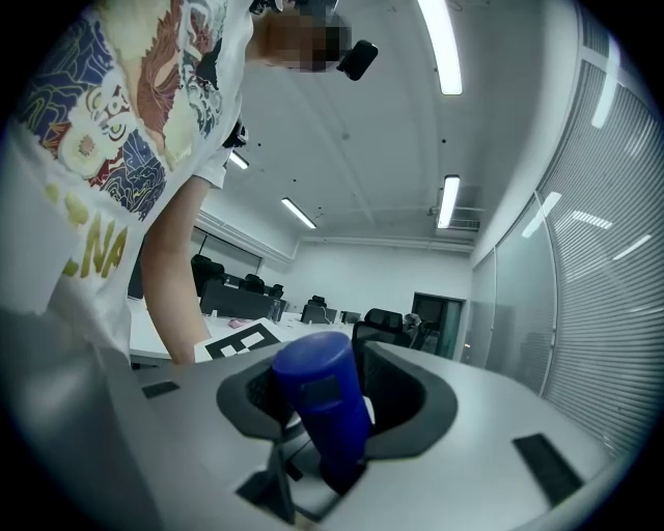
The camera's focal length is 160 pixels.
Measured from the camera, the surface at 250,129 is 216 cm away.
